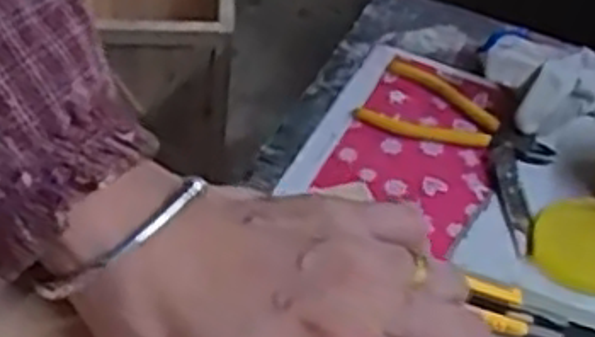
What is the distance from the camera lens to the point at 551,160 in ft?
2.381

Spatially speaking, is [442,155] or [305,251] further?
[442,155]

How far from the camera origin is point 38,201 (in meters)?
0.263

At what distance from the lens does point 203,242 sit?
28.1cm

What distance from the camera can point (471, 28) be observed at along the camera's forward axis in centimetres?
85.9

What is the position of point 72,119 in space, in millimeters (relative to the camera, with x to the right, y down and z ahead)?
(-63, -14, 271)

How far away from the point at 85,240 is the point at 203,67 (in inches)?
42.90

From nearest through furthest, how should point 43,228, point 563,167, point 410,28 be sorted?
point 43,228
point 563,167
point 410,28

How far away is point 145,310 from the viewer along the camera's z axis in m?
0.269

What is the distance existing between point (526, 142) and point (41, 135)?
52.7cm

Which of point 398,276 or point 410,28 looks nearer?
point 398,276

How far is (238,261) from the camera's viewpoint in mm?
279

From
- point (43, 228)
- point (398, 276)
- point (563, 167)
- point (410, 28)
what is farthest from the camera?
point (410, 28)

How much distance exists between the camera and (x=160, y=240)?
27.8 cm

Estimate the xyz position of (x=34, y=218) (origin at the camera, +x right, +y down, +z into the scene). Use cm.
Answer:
(-7.1, 1.4, 26.3)

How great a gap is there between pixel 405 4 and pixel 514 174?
22.9cm

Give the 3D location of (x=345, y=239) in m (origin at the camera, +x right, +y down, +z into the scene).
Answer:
(0.015, 0.022, 0.298)

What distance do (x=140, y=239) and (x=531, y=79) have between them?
1.757ft

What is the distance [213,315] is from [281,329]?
0.063 feet

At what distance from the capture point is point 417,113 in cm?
75.6

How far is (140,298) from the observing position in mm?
270

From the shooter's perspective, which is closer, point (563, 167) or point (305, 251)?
point (305, 251)
